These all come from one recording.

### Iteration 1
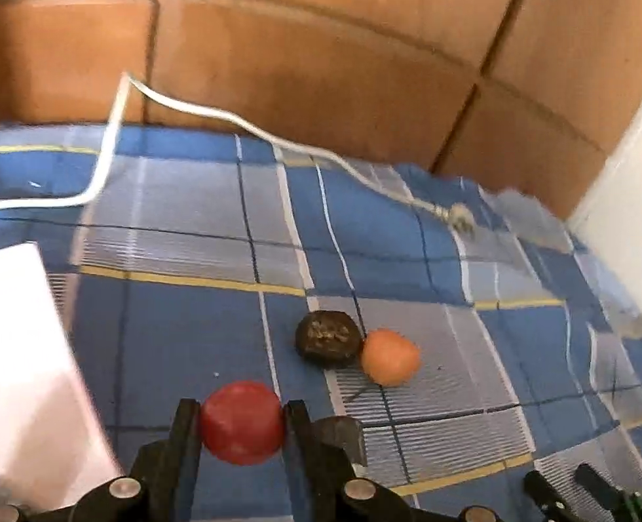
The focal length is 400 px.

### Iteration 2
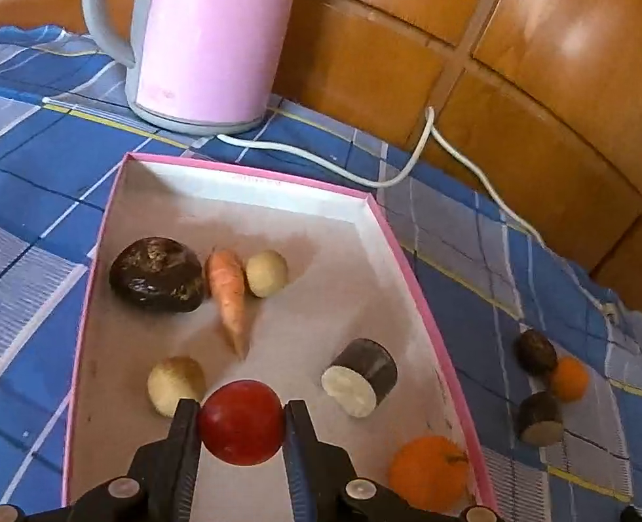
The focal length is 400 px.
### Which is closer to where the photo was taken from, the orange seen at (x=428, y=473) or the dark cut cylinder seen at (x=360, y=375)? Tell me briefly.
Looks like the orange.

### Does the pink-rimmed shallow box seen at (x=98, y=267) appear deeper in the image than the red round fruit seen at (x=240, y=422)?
Yes.

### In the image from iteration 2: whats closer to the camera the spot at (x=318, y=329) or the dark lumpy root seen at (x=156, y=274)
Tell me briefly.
The dark lumpy root seen at (x=156, y=274) is closer to the camera.

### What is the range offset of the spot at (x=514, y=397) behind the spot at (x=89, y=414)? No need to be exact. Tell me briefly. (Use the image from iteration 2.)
I'd say 14 centimetres.

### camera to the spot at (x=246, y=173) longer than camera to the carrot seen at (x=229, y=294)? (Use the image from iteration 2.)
Yes.

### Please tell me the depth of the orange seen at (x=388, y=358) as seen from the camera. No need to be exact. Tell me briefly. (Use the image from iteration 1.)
About 25 centimetres from the camera.

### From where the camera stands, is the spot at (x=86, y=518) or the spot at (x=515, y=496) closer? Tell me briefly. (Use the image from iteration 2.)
The spot at (x=86, y=518) is closer to the camera.

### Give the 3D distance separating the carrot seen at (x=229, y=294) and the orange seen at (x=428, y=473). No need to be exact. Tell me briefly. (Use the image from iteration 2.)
They're about 13 centimetres apart.

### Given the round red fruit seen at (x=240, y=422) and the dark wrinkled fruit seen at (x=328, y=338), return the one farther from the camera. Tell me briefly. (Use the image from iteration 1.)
The dark wrinkled fruit is deeper.

